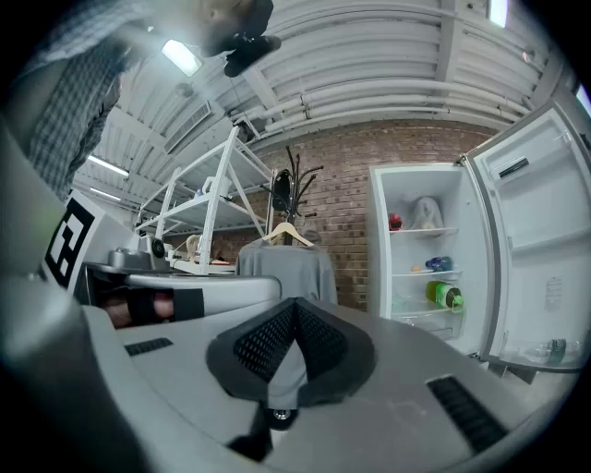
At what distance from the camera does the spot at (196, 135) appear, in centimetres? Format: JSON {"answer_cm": 135.7}
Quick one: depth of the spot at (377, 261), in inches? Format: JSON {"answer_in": 20.2}
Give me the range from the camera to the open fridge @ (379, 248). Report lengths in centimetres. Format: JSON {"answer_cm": 48.0}
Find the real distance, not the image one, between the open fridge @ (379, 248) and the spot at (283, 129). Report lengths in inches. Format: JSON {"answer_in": 59.0}
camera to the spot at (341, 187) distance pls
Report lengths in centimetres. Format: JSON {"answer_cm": 112.0}
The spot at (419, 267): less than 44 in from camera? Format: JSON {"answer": true}
